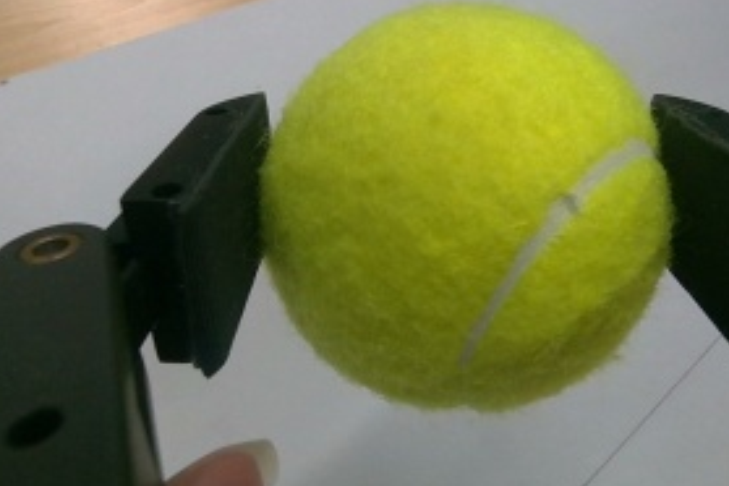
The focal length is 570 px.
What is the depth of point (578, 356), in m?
0.087
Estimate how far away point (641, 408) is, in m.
0.222
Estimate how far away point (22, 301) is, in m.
0.064
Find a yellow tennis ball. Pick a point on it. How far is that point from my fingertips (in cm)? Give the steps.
Where the fingertips would meet: at (445, 158), depth ≈ 10.8 cm
Yellow tennis ball: at (461, 205), depth ≈ 7.8 cm
Ahead = object depth − fingertip depth = 7.8 − 10.8 = -3.0 cm
Right of the fingertips ≈ 0.1 cm
Down from the fingertips ≈ 0.8 cm
Straight-line distance = √(ahead² + right² + down²) = √((-3.0)² + 0.1² + 0.8²) = 3.1 cm
